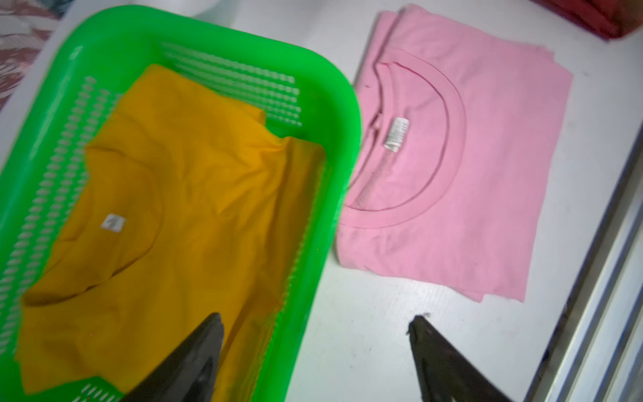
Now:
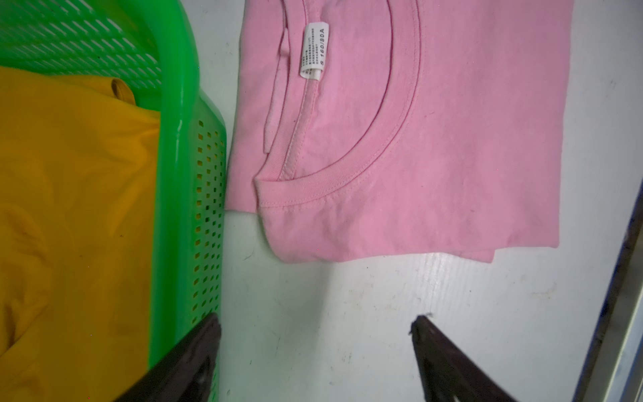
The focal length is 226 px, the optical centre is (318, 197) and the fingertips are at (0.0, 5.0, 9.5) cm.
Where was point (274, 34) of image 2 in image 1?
[368, 112]
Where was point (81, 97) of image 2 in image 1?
[238, 116]
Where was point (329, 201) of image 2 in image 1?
[383, 232]
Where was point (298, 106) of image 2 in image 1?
[377, 164]
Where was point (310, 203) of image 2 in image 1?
[371, 229]
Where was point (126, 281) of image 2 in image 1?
[218, 250]
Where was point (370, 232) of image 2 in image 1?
[406, 261]
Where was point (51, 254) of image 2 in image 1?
[162, 213]
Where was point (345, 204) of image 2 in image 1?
[393, 236]
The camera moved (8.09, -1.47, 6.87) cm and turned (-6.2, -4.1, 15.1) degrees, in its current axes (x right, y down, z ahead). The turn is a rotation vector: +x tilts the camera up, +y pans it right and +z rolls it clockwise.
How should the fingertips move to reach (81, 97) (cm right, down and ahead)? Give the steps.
Same point in image 1: (238, 116)
Lens distortion: small
Corrected for the turn = (238, 116) rotated by (6.2, 4.1, -15.1) degrees = (231, 112)
Disparity in x = 231 - 81 = 150 px
Pixels from centre = 231 - 318 = -87 px
Depth = (focal length · move right - pixels from centre · move ahead) / disparity = (226 · 8.09 - (-87) · 6.87) / 150 = (1828.34 - (-597.69)) / 150 = 2426.03 / 150 = 16.2 cm
Right of the camera ≈ -17.1 cm
Down from the camera ≈ -6.7 cm
Offset = (right, down, depth) - fingertips = (-17.1, -6.7, 16.2) - (0.0, 5.0, 9.5) = (-17.1, -11.7, 6.7) cm
Between the fingers? no
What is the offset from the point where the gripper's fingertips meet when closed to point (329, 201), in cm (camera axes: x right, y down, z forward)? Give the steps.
Same point in image 1: (383, 232)
Lens distortion: small
Corrected for the turn = (383, 232) rotated by (6.2, 4.1, -15.1) degrees = (404, 188)
Disparity in x = 404 - 329 = 75 px
Pixels from centre = 404 - 318 = 86 px
Depth = (focal length · move right - pixels from centre · move ahead) / disparity = (226 · 8.09 - 86 · 6.87) / 75 = (1828.34 - 590.82) / 75 = 1237.52 / 75 = 16.5 cm
Right of the camera = (x - centre x) · depth / focal length = (329 - 318) · 16.5 / 226 = 0.8 cm
Down from the camera = (y - centre y) · depth / focal length = (201 - 197) · 16.5 / 226 = 0.3 cm
Offset = (right, down, depth) - fingertips = (0.8, 0.3, 16.5) - (0.0, 5.0, 9.5) = (0.8, -4.7, 7.0) cm
Between the fingers? no
